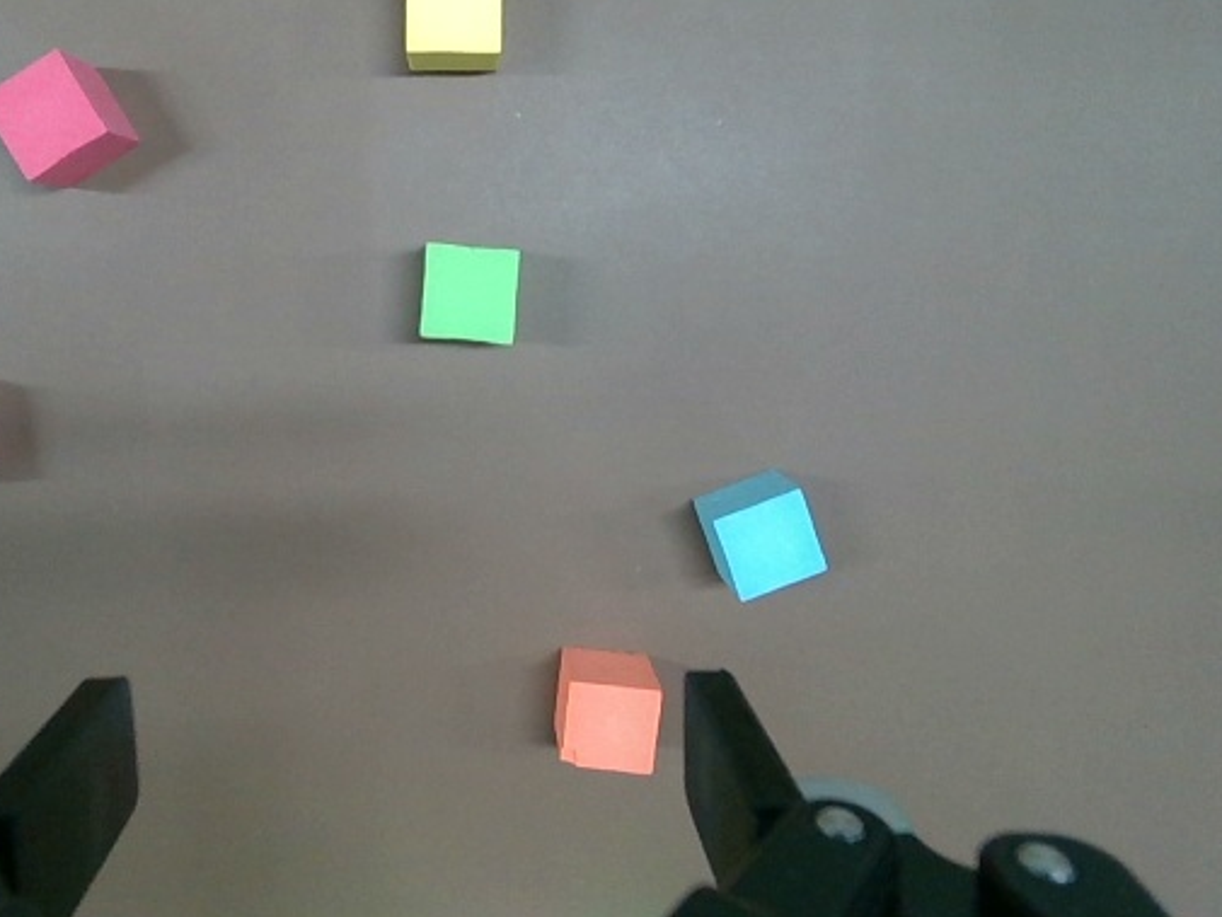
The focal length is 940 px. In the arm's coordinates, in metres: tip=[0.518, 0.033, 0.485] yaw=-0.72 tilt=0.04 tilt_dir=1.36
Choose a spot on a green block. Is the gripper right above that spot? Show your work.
Green block: at (470, 281)
Going straight down, the gripper lands at: (463, 372)
Gap right in the image ≈ 0.006 m
Gap up in the image ≈ 0.063 m
Image right, in the arm's axes = (cos(yaw), sin(yaw)) = (cos(-0.72), sin(-0.72)) = (0.752, -0.659)
Image up, in the arm's axes = (-sin(yaw), cos(yaw)) = (0.659, 0.752)
Move = gap right * image right + gap up * image up = 0.006 * (0.752, -0.659) + 0.063 * (0.659, 0.752) = (0.046, 0.043) m
Target = tip + move = (0.518, 0.033) + (0.046, 0.043) = (0.564, 0.076) m
Length of the move = sqrt(0.046^2 + 0.043^2) = 0.063 m
Lined up (within 0.02 m)? 0.063 >= 0.02, so no
